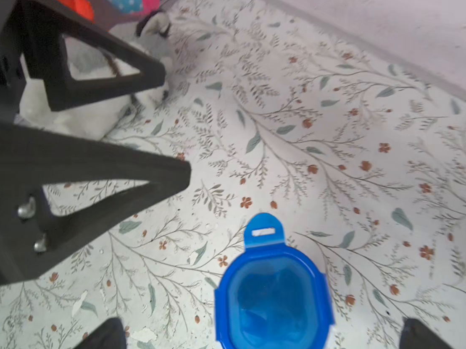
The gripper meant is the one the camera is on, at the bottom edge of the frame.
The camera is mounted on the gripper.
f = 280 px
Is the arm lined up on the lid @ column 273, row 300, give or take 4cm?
no
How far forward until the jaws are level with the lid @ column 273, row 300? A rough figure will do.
9cm
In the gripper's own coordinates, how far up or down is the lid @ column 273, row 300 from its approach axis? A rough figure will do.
down: 9cm
